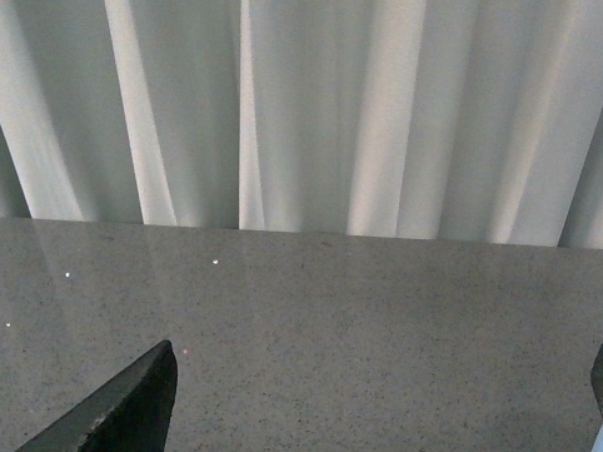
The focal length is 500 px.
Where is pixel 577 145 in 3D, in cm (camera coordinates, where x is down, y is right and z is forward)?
(-9.5, 32.7, 57.4)

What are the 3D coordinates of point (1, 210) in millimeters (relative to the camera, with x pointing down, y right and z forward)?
(-20, -421, 728)

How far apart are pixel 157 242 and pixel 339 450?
39.0 cm

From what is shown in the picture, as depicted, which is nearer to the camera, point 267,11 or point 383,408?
point 383,408

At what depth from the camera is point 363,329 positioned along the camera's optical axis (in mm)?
508

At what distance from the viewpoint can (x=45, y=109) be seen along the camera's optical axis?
621 mm

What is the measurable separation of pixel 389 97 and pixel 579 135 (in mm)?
228

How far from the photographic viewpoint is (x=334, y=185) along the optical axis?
674mm

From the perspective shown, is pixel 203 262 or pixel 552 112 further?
pixel 203 262

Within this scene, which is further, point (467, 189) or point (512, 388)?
point (467, 189)

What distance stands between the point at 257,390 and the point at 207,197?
32.8 centimetres

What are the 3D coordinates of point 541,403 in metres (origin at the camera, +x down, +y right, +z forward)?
(0.157, 0.212, 0.419)

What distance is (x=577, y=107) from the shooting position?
21.61 inches

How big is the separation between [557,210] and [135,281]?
1.739 ft

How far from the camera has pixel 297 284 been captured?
579 mm

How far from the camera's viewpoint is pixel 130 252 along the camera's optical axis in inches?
25.35

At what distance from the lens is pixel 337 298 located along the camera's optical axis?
0.56m

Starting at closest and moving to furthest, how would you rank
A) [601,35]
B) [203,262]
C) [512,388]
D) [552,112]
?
1. [512,388]
2. [601,35]
3. [552,112]
4. [203,262]

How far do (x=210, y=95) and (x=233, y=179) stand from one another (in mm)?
114

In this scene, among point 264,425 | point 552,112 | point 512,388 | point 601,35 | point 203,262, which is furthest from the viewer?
point 203,262

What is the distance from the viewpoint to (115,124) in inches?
25.69

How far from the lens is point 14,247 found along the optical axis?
65.5 centimetres

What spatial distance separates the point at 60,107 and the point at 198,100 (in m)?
0.17
